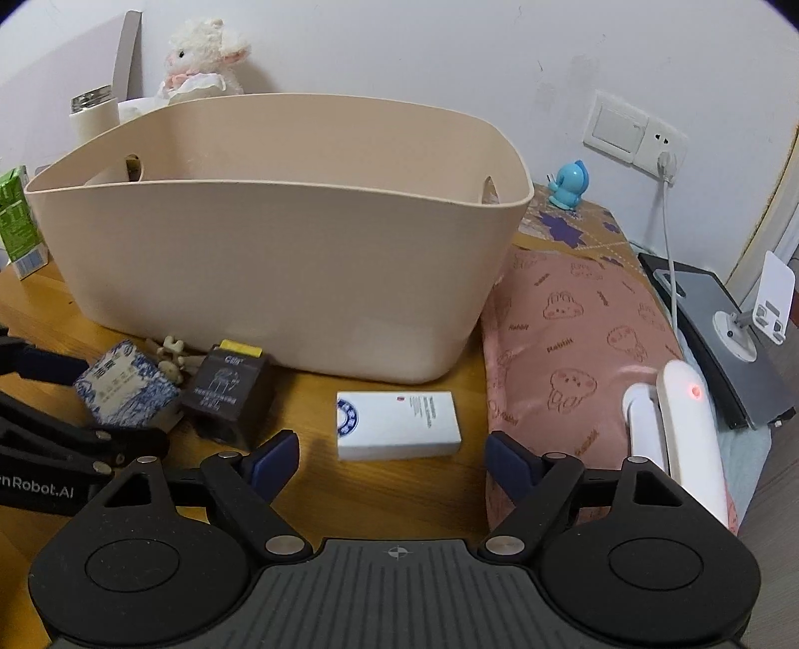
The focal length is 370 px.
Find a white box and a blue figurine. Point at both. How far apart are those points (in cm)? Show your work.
White box: pixel (378, 424), depth ≈ 17.6 cm
Blue figurine: pixel (567, 187), depth ≈ 41.9 cm
Difference across the image ≈ 33.9 cm
Depth difference = 41.9 − 17.6 = 24.3 cm
Distance = √(difference across the image² + depth difference²) = √(33.9² + 24.3²) = 41.7 cm
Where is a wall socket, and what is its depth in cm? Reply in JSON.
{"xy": [661, 136], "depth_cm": 38.2}
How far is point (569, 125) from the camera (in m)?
0.42
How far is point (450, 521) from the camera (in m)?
0.16
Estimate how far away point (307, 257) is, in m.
0.14
